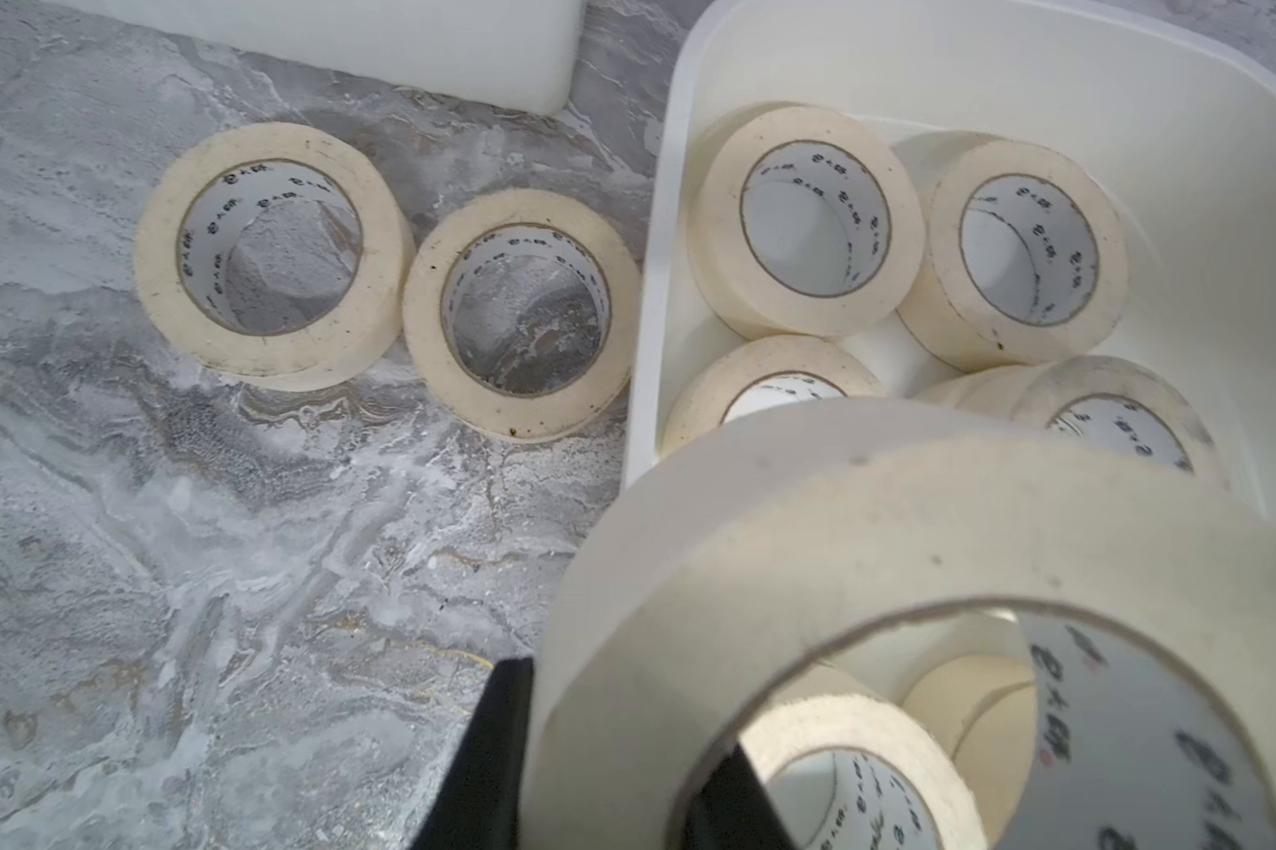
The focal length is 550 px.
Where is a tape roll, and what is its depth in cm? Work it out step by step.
Location: (252, 166)
Edges: (137, 228), (403, 278)
Size in the image = √((403 - 137)² + (278 - 228)²) = 271 px
Physical size ≈ 11.8 cm
Depth = focal length × physical size / size in the image = 550 × 11.8 / 271 = 23.9 cm
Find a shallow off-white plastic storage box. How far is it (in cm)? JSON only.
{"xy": [937, 55], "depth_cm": 27.7}
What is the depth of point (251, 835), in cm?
24.2
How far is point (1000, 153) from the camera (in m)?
0.298
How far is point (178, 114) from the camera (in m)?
0.292
